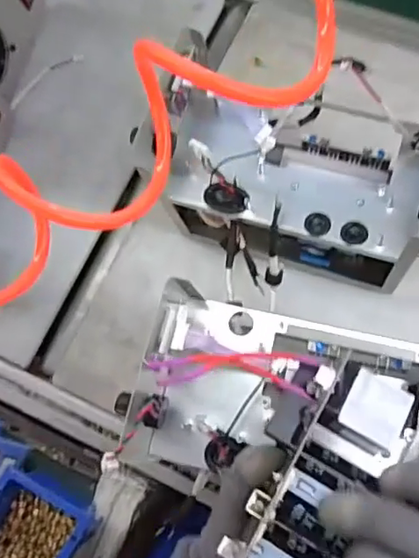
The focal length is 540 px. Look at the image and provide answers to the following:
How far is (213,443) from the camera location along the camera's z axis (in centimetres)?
49.2

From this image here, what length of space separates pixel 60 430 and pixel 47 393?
0.172 ft

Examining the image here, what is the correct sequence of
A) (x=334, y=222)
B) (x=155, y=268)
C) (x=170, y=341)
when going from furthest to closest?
1. (x=155, y=268)
2. (x=334, y=222)
3. (x=170, y=341)

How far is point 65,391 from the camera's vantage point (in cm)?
68.2

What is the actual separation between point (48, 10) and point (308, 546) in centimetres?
80.7

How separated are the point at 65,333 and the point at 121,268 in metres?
0.11

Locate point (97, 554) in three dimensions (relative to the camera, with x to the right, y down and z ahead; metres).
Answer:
(-0.116, 0.290, 0.600)

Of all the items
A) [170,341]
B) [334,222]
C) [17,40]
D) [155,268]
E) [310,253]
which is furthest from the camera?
[17,40]

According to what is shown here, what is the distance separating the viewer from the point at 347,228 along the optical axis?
518 millimetres

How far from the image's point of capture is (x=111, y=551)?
23.55 inches

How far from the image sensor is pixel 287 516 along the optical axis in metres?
0.29

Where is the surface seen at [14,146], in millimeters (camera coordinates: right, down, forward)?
(-264, -182, 763)

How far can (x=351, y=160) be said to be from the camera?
61.7 cm

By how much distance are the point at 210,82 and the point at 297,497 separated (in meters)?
0.22

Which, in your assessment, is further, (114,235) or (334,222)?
(114,235)

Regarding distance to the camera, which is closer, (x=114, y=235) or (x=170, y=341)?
(x=170, y=341)

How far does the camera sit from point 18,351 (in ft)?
2.35

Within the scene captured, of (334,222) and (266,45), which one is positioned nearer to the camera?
(334,222)

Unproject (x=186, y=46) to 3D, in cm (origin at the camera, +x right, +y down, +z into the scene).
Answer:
(-2.1, -22.7, 52.2)

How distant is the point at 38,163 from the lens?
749 mm

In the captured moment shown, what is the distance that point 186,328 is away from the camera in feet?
1.50

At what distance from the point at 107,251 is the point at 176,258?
0.10 meters

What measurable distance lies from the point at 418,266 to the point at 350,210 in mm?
176
